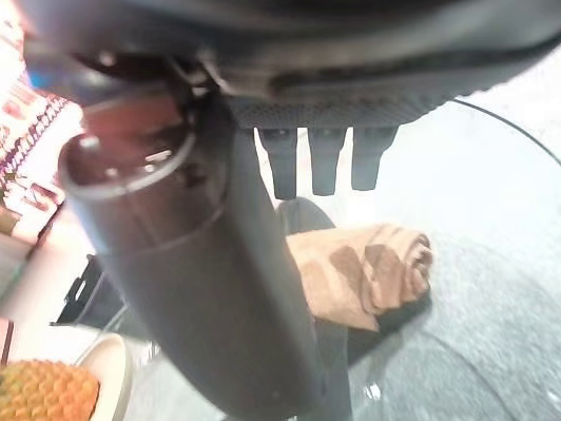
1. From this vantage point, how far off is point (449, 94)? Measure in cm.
About 6.1 cm.
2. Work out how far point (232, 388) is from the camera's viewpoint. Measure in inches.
Roughly 3.5 in from the viewpoint.
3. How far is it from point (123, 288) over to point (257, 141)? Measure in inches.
About 2.5 in.
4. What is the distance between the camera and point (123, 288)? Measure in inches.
Approximately 2.8 in.
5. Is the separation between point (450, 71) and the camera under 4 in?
yes
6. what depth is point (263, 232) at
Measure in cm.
It's about 7.7 cm away.
